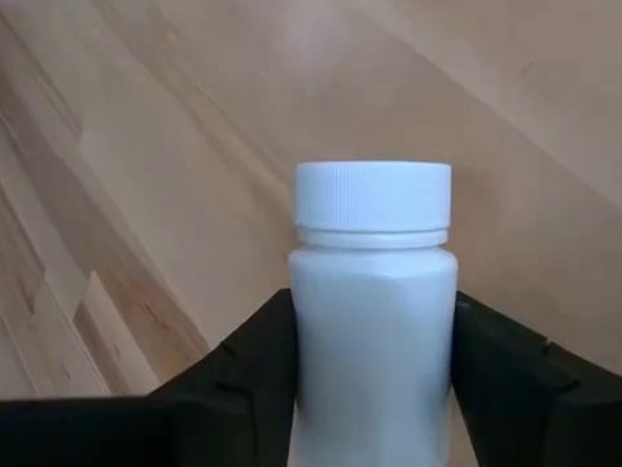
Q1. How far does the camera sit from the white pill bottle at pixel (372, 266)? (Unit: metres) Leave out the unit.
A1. 0.080

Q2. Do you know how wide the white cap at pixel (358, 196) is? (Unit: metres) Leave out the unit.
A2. 0.013

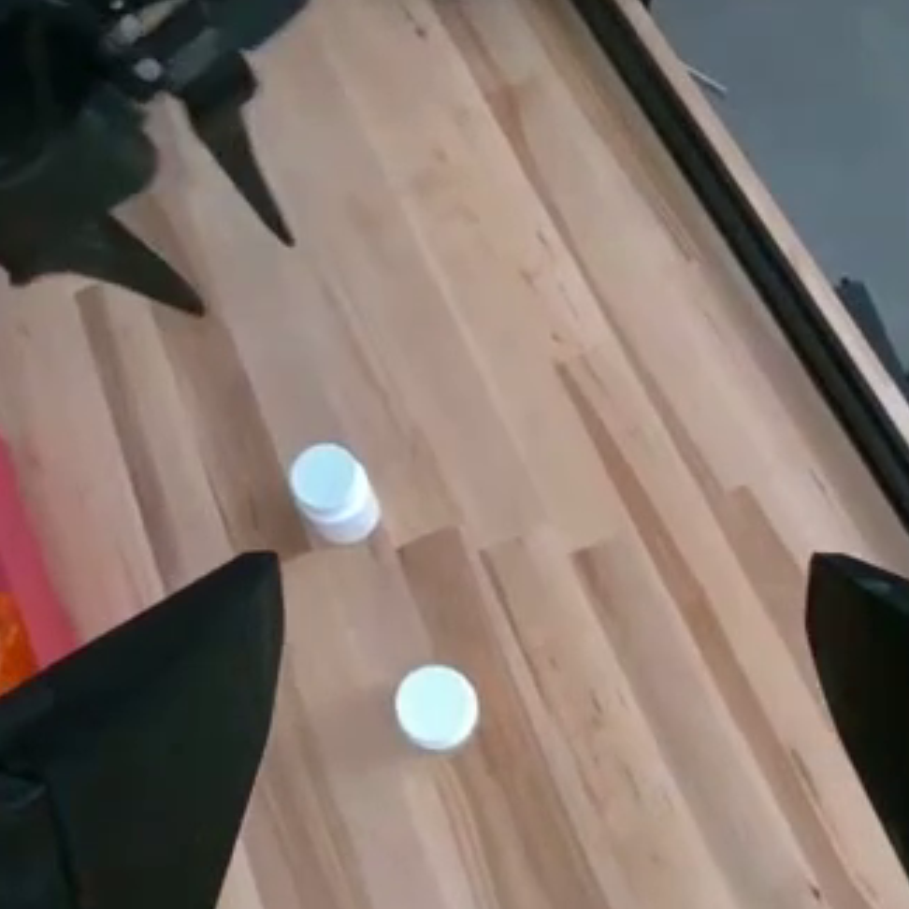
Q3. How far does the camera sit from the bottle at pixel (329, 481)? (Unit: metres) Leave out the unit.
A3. 0.475

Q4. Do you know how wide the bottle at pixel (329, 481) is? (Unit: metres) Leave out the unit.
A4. 0.036

